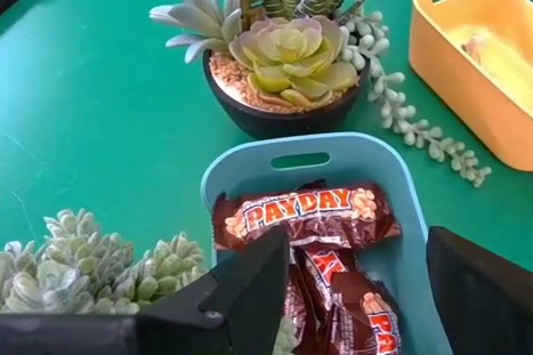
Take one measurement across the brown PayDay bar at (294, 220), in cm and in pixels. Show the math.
Actual size ≈ 9.2 cm
Opposite edges: (214, 227), (391, 213)
Apparent size = √((391 - 214)² + (227 - 213)²) = 178 px
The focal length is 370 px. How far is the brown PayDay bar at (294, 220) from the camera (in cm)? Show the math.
Depth = focal length × actual size / apparent size = 370 × 9.2 / 178 = 19.1 cm
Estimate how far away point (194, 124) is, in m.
0.271
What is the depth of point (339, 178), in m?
0.222
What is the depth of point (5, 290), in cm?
9.7
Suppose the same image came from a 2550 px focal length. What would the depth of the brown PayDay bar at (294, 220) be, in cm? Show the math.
Depth = focal length × actual size / apparent size = 2550 × 9.2 / 178 = 131.8 cm
